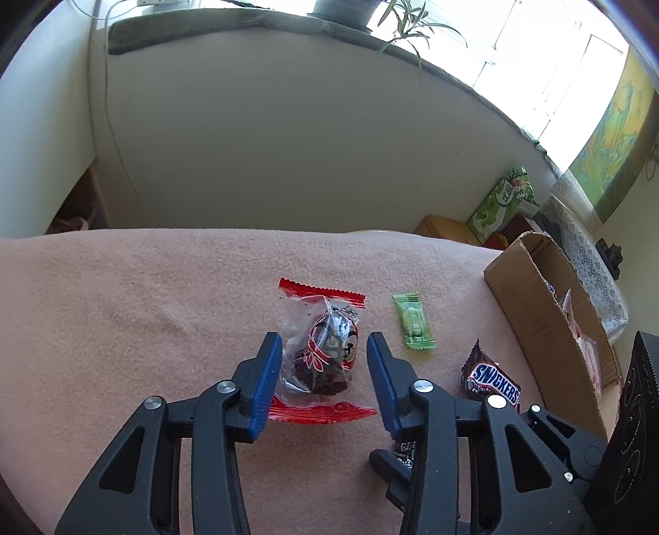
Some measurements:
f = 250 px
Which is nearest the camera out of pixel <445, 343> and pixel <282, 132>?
Pixel <445, 343>, by the look of it.
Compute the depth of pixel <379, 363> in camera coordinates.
9.2 cm or so.
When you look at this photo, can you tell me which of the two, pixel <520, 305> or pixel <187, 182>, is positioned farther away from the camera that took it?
The farther one is pixel <187, 182>.
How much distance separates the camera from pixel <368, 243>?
Depth: 21.4 cm.
